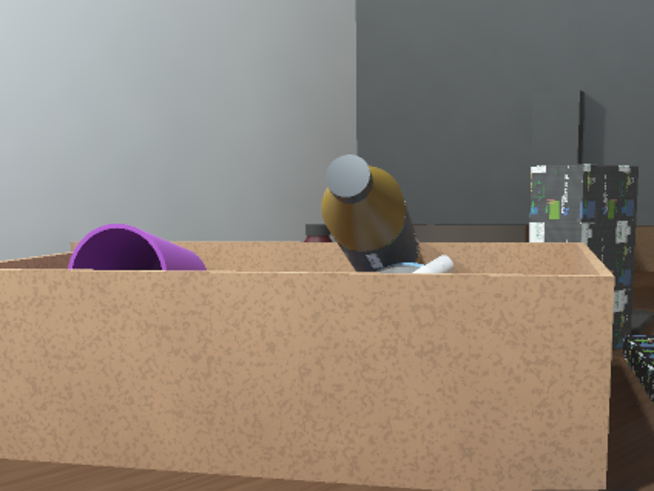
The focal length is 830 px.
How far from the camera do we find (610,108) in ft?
3.30

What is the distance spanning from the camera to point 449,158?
1101mm

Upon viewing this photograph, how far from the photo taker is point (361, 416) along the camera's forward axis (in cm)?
46.0

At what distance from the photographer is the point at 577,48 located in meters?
1.02

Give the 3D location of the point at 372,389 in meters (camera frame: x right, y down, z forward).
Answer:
(0.025, 0.080, 0.458)

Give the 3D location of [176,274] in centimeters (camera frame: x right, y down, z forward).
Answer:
(-8.7, 1.7, 48.2)

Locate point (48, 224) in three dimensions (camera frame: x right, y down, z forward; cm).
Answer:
(-33.6, -2.4, 101.3)

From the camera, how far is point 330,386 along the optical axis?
464mm

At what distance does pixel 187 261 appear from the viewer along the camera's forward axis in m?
0.59

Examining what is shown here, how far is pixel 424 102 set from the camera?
3.653 feet

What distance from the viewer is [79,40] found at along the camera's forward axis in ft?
3.42

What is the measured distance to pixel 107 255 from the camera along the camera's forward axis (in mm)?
583
